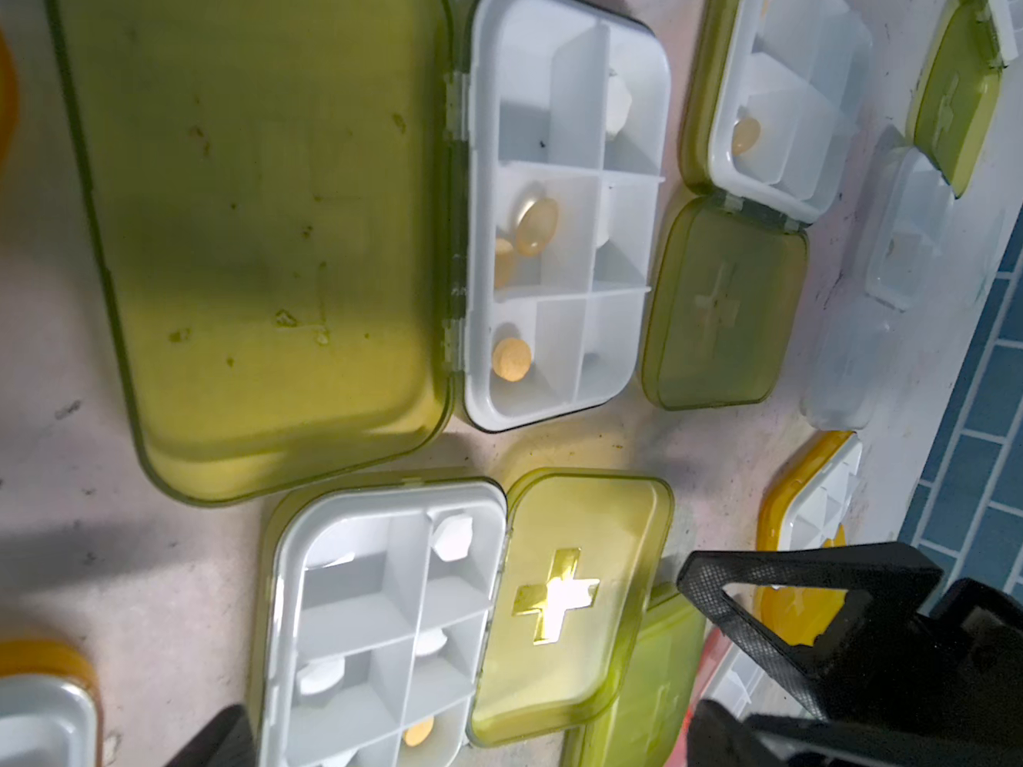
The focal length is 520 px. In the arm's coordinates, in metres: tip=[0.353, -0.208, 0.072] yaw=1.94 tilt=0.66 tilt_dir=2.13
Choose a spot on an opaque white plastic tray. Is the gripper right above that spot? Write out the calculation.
Opaque white plastic tray: at (550, 48)
Spot straight below the gripper: (349, 568)
Error right in the image ≈ 0.054 m
Error up in the image ≈ 0.113 m
Image right, in the arm's axes = (cos(yaw), sin(yaw)) = (cos(1.94), sin(1.94)) = (-0.361, 0.933)
Image up, in the arm's axes = (-sin(yaw), cos(yaw)) = (-0.933, -0.361)
Move = error right × image right + error up × image up = 0.054 × (-0.361, 0.933) + 0.113 × (-0.933, -0.361) = (-0.125, 0.010) m
New position = tip + move = (0.353, -0.208) + (-0.125, 0.010) = (0.228, -0.198) m
Distance to move = √((-0.125)² + 0.010²) = 0.125 m
Lined up (within 0.02 m)? 0.125 ≥ 0.02, so no
